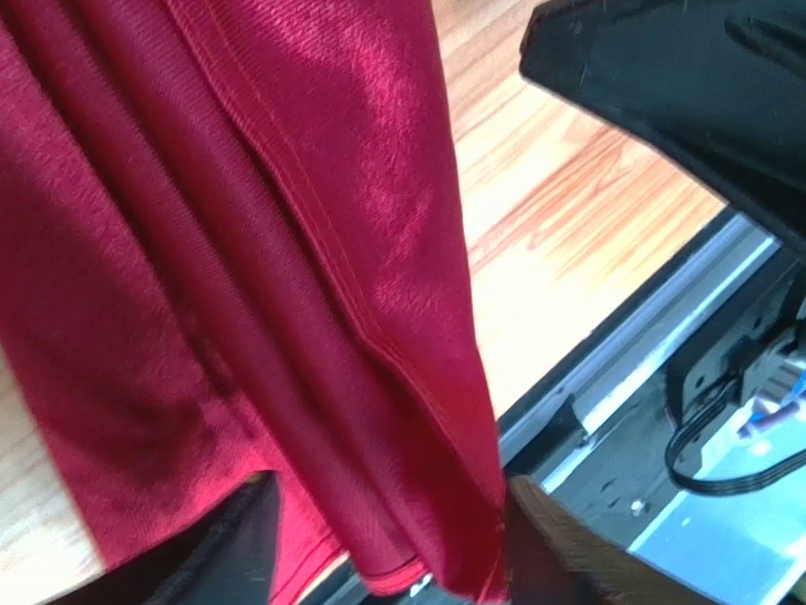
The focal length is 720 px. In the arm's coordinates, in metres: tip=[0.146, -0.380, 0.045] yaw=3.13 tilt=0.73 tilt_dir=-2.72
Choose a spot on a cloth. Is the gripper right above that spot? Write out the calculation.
Cloth: at (179, 146)
Where the gripper would land: (358, 464)
Error right in the picture: about -0.022 m
Error up in the picture: about 0.067 m
Picture right, in the arm's axes = (cos(yaw), sin(yaw)) = (cos(3.13), sin(3.13)) = (-1.000, 0.012)
Picture up, in the arm's axes = (-sin(yaw), cos(yaw)) = (-0.012, -1.000)
Move = error right * picture right + error up * picture up = -0.022 * (-1.000, 0.012) + 0.067 * (-0.012, -1.000) = (0.021, -0.067) m
Goal = tip + move = (0.146, -0.380) + (0.021, -0.067) = (0.167, -0.447) m
Distance to move = sqrt(0.021^2 + (-0.067)^2) = 0.070 m
Lined up (within 0.02 m)? 0.070 >= 0.02, so no
